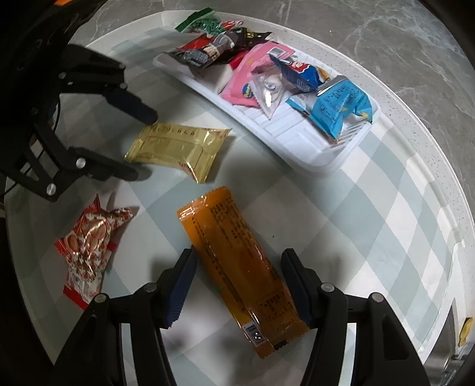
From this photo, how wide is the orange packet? The orange packet: about 38 mm.
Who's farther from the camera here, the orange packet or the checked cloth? The checked cloth lies farther out.
